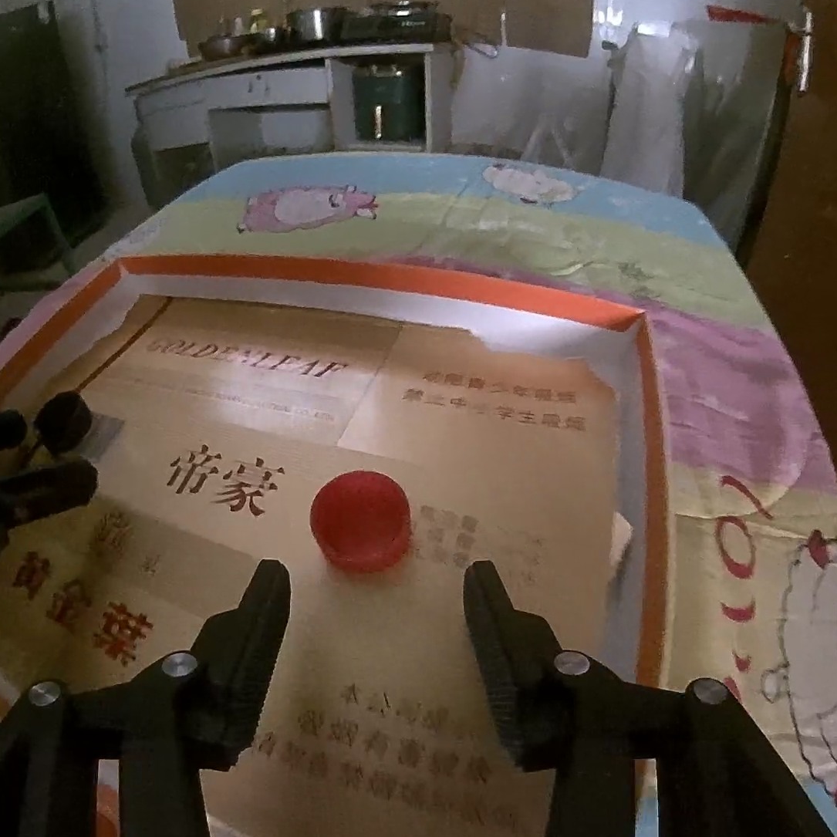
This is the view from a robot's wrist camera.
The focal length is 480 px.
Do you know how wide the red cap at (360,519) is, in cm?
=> 3.1
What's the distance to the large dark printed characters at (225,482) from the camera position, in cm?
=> 17.0
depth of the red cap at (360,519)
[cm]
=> 14.4
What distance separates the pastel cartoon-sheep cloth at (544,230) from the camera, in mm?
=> 304
